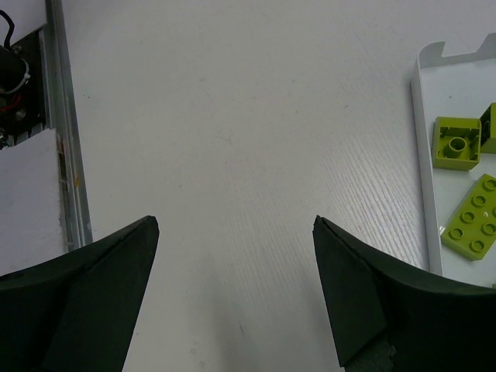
Q: Could the fingertips reach the white tray at pixel (x=452, y=85) by traveling at most 20 cm in a straight line?
A: Nope.
Q: Would a rightward motion of the gripper carry it away from the lime-green brick at pixel (x=457, y=135)?
A: Nope.
